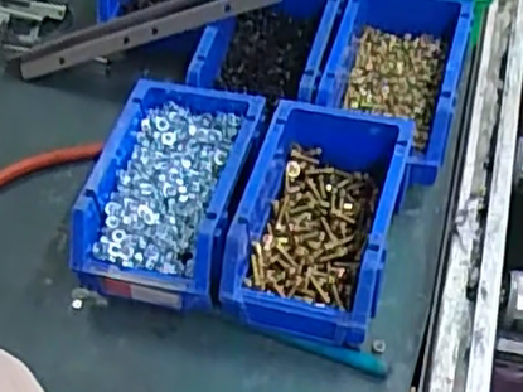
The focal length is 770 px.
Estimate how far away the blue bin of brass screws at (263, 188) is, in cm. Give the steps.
Edge pixels: (340, 110), (290, 336)
Physical span ≈ 16.4 cm
Span in pixels = √((340 − 290)² + (336 − 110)²) = 231 px
Depth = focal length × physical span ÷ span in pixels = 770 × 16.4 ÷ 231 = 54.7 cm
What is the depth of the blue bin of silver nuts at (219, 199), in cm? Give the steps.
Edge pixels: (191, 87), (130, 300)
Physical span ≈ 16.3 cm
Span in pixels = √((191 − 130)² + (300 − 87)²) = 222 px
Depth = focal length × physical span ÷ span in pixels = 770 × 16.3 ÷ 222 = 56.5 cm
